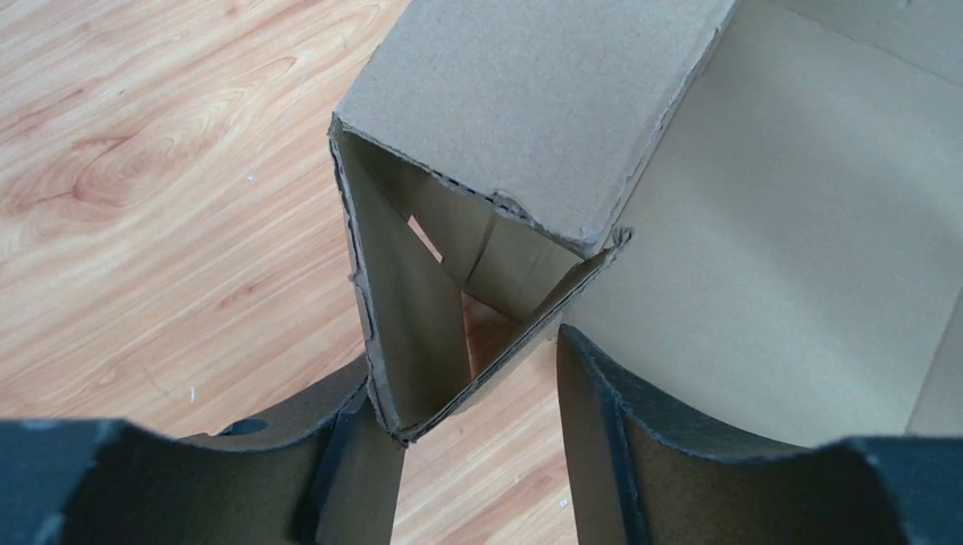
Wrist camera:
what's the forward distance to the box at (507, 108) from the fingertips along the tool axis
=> about 1.4 centimetres
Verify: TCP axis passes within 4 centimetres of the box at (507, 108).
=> no
